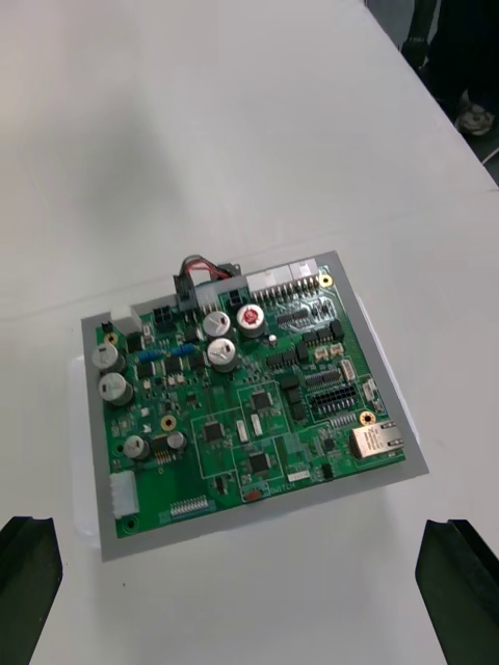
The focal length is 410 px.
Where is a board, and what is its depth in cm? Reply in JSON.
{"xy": [316, 430], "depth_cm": 24.3}
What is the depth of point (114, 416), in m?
0.260
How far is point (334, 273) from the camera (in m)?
0.289
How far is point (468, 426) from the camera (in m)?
0.365
